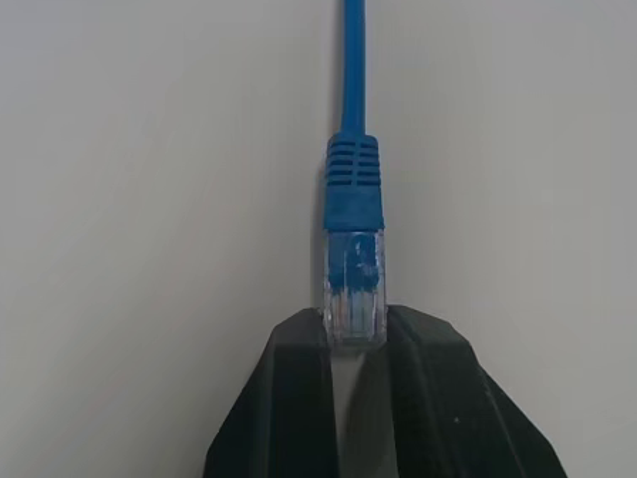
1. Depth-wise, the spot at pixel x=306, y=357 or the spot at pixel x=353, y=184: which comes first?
the spot at pixel x=306, y=357
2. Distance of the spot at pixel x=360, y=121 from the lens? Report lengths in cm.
11.8cm
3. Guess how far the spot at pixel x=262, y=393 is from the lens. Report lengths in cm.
7.1cm
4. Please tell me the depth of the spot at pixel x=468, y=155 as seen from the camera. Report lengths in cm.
12.8cm
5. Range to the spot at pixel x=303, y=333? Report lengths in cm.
8.3cm
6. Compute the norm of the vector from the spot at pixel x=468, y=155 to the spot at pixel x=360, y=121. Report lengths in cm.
2.7cm
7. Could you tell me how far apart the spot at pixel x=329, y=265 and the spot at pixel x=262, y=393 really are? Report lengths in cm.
3.3cm
